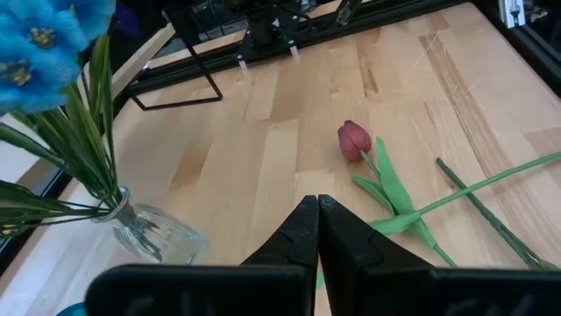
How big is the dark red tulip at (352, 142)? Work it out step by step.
True size: about 3.7 cm
Edge pixels: (338, 129), (362, 150)
Apparent size = sqrt((362 - 338)^2 + (150 - 129)^2) = 32 px
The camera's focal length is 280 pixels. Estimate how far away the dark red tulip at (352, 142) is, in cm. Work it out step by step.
Distance = focal length * true size / apparent size = 280 * 3.7 / 32 = 32.4 cm
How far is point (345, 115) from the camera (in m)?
0.381
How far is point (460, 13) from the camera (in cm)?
44.9
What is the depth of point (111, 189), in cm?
22.7
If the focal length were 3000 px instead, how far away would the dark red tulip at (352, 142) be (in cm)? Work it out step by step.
Distance = focal length * true size / apparent size = 3000 * 3.7 / 32 = 346.9 cm
